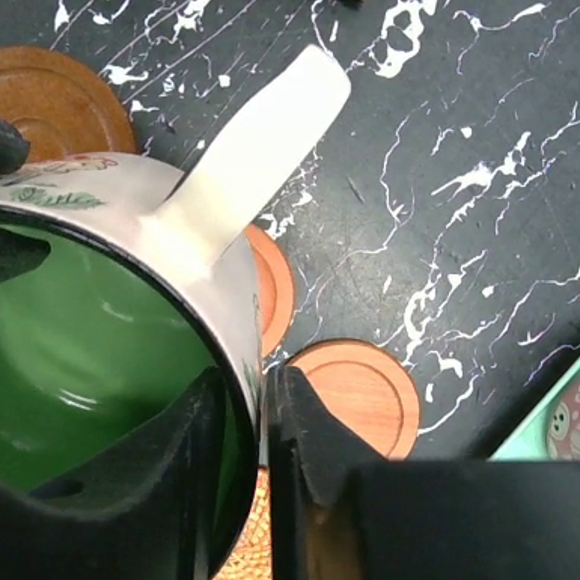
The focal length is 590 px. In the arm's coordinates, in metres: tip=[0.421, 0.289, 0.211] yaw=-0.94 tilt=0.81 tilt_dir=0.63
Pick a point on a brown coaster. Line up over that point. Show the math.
Brown coaster: at (41, 89)
Spot straight below the gripper: (249, 379)
Gap right in the image: about -0.111 m
Gap up in the image: about 0.119 m
Image right, in the arm's axes = (cos(yaw), sin(yaw)) = (cos(-0.94), sin(-0.94)) = (0.590, -0.808)
Image up, in the arm's axes = (-sin(yaw), cos(yaw)) = (0.808, 0.590)
Move = gap right * image right + gap up * image up = -0.111 * (0.590, -0.808) + 0.119 * (0.808, 0.590) = (0.031, 0.160) m
Target = tip + move = (0.421, 0.289) + (0.031, 0.160) = (0.452, 0.449) m
Length of the move = sqrt(0.031^2 + 0.160^2) = 0.163 m
Lined up to begin with (within 0.02 m)? 0.163 >= 0.02, so no
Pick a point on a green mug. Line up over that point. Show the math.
Green mug: at (14, 381)
Spot straight below the gripper: (249, 379)
Gap right in the image: about -0.068 m
Gap up in the image: about -0.005 m
Image right, in the arm's axes = (cos(yaw), sin(yaw)) = (cos(-0.94), sin(-0.94)) = (0.590, -0.808)
Image up, in the arm's axes = (-sin(yaw), cos(yaw)) = (0.808, 0.590)
Move = gap right * image right + gap up * image up = -0.068 * (0.590, -0.808) + (-0.005) * (0.808, 0.590) = (-0.044, 0.052) m
Target = tip + move = (0.421, 0.289) + (-0.044, 0.052) = (0.377, 0.341) m
Length of the move = sqrt((-0.044)^2 + 0.052^2) = 0.068 m
Lined up to begin with (within 0.02 m)? 0.068 >= 0.02, so no
